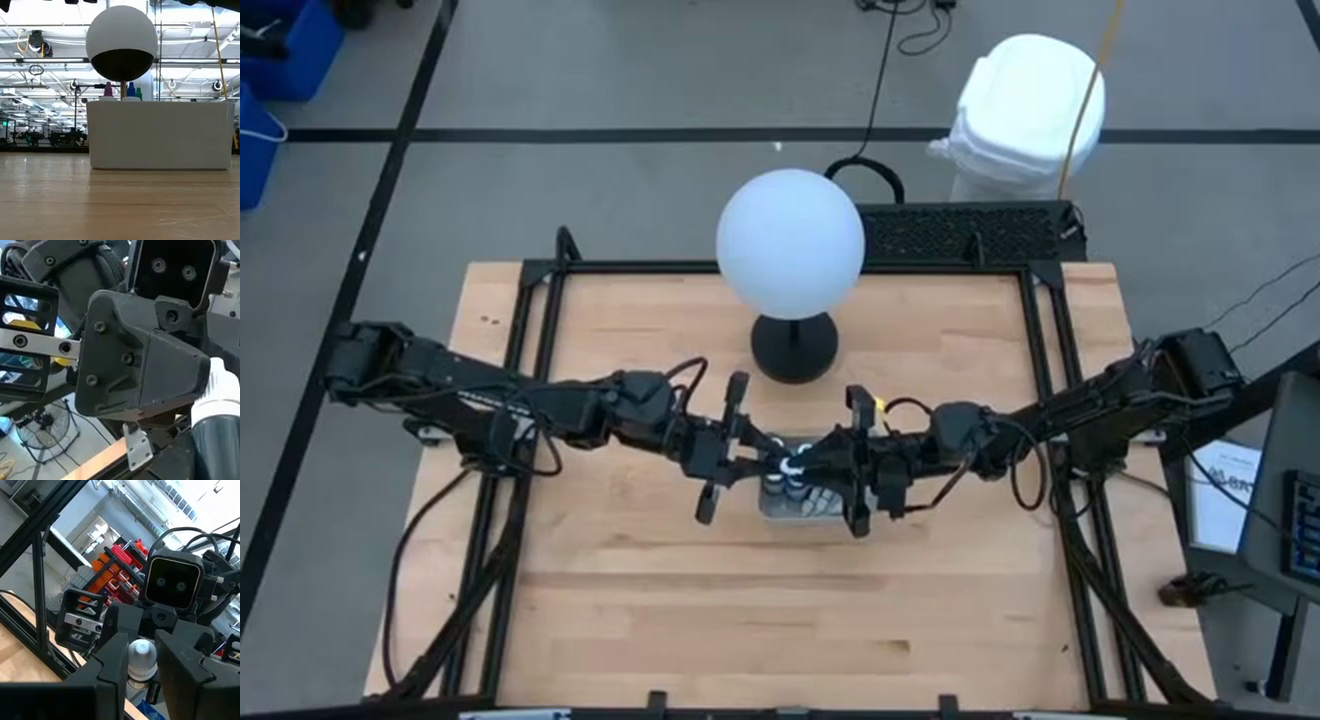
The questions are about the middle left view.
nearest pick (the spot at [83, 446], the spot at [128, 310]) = the spot at [128, 310]
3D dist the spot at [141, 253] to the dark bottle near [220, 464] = 13.2 cm
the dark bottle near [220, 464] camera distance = 8.0 cm
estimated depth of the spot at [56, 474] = 279.9 cm
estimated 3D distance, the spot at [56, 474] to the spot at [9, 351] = 284.3 cm
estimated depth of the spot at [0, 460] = 400.5 cm
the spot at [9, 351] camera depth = 16.7 cm
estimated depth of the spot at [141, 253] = 18.0 cm
